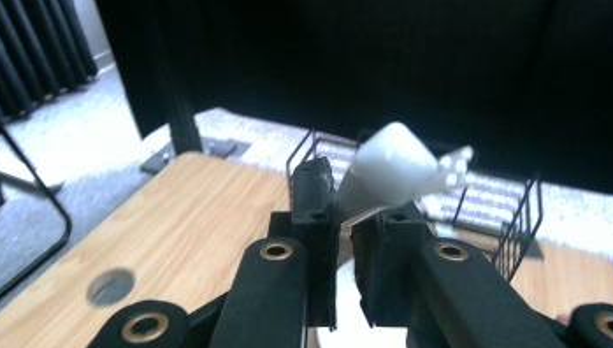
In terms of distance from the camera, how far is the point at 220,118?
1893 mm

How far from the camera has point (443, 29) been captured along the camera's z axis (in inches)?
43.64

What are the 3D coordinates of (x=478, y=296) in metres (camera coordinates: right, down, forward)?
(0.028, 0.020, 0.061)

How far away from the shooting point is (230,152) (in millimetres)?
1674

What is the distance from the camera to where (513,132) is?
1195mm

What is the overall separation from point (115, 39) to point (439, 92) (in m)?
1.08

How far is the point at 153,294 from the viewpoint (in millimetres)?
405

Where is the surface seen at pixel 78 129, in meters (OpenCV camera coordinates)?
(-1.122, -0.220, 1.867)

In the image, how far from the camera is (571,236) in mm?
1287

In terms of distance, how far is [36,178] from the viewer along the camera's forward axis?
1.18 m

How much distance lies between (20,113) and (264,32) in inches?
56.91

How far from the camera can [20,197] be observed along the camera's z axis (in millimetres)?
1459

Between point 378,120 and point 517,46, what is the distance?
1.562 feet

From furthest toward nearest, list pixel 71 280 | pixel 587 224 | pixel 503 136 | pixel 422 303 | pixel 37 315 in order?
pixel 587 224
pixel 503 136
pixel 71 280
pixel 37 315
pixel 422 303

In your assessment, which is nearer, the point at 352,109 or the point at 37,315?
the point at 37,315

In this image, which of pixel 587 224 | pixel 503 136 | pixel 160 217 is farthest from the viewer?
pixel 587 224

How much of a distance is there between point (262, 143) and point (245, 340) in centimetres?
169.4

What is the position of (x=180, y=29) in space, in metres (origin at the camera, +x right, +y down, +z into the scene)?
(-0.454, -0.520, 1.373)

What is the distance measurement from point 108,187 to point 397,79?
1.18 m

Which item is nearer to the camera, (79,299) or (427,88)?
(79,299)

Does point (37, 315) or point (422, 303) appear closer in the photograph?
point (422, 303)

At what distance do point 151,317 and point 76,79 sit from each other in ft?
8.41

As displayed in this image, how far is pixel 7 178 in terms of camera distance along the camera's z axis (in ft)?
5.06
